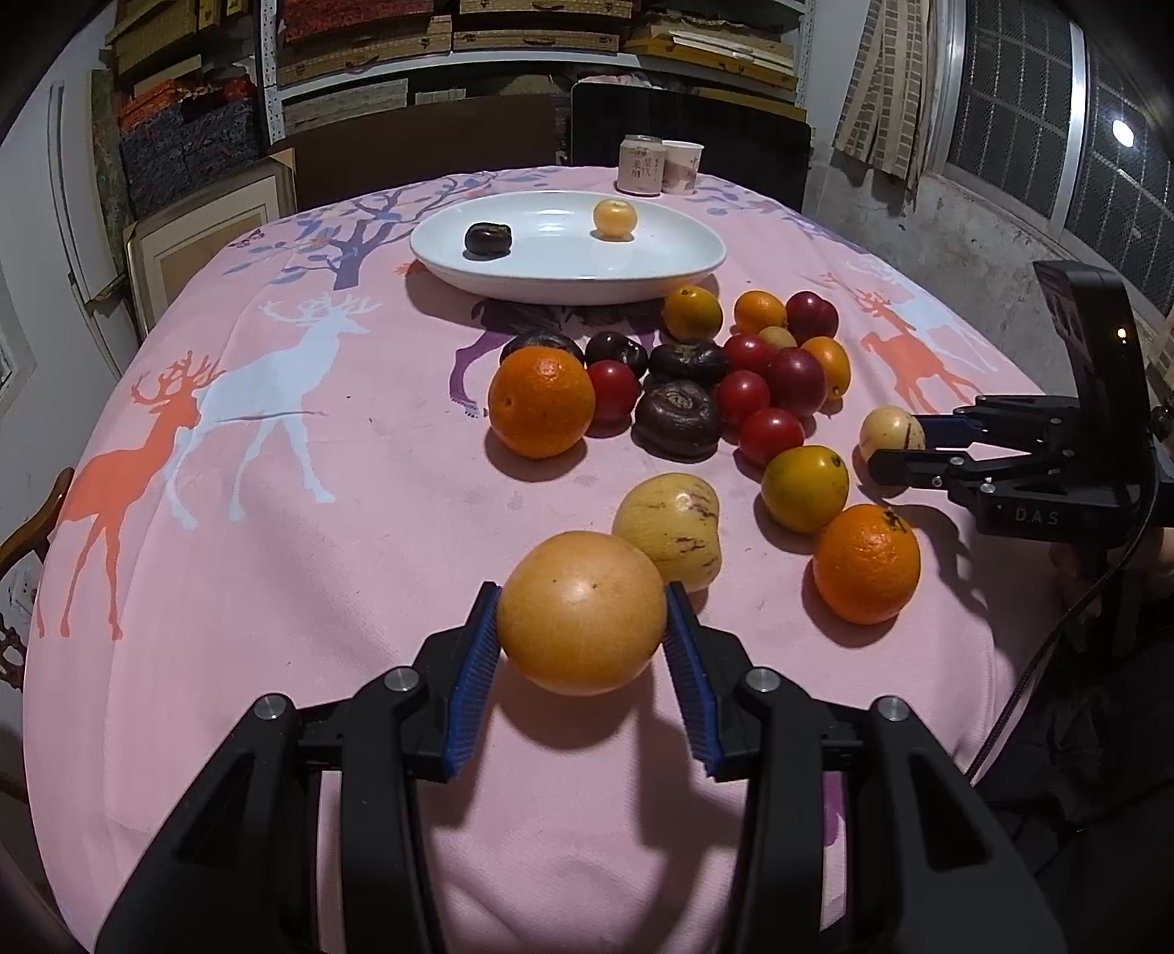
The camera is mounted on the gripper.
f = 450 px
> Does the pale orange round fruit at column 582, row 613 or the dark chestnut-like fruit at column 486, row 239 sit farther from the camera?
dark chestnut-like fruit
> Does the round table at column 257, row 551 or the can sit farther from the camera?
can
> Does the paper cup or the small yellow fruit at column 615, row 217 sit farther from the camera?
paper cup
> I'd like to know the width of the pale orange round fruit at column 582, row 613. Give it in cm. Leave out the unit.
4.2
